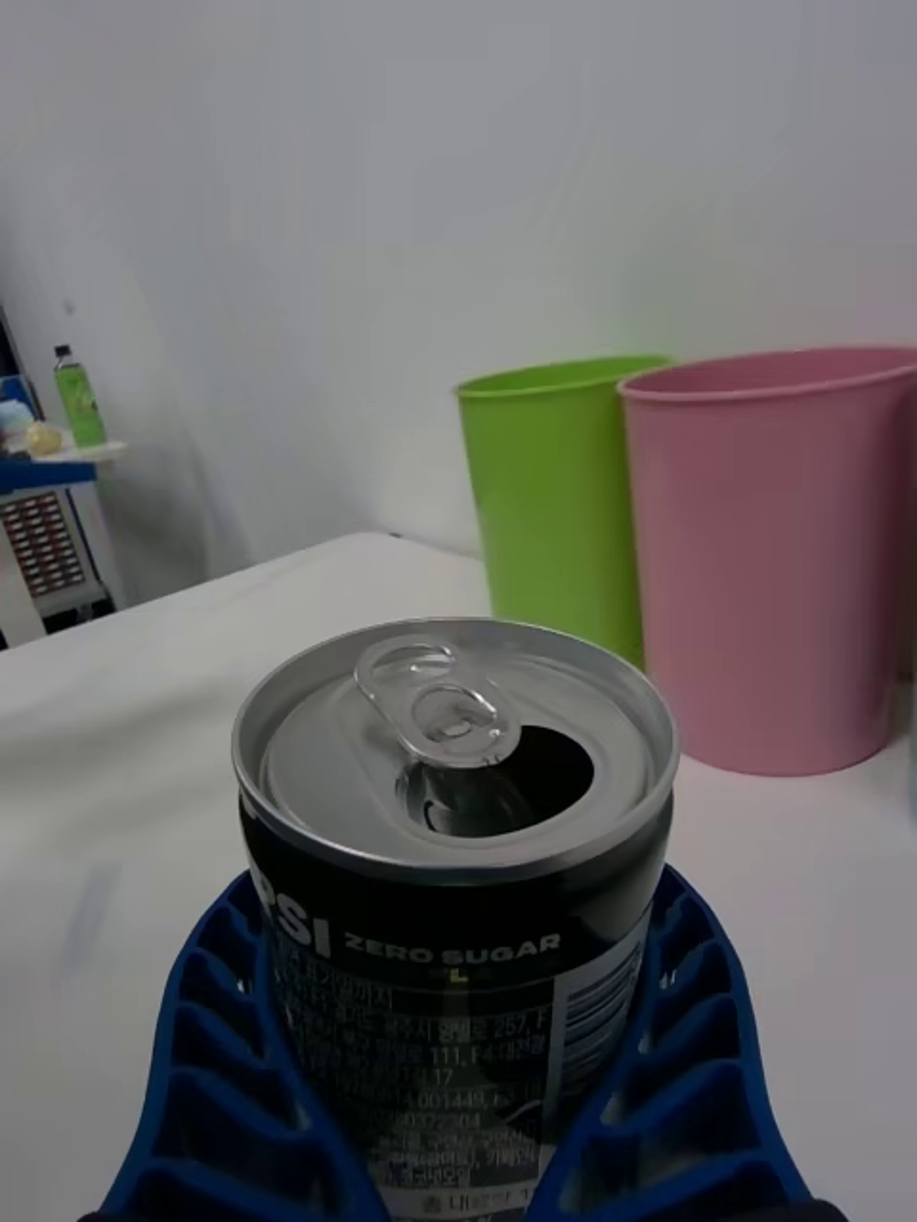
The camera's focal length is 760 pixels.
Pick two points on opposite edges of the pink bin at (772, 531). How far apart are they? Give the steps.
Real span ~ 26.5 cm
Edge pixels: (768, 354), (768, 774)
Span in pixels = 774 - 354 = 420 px
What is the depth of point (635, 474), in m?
0.429
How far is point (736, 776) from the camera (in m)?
0.440
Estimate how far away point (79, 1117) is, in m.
0.300
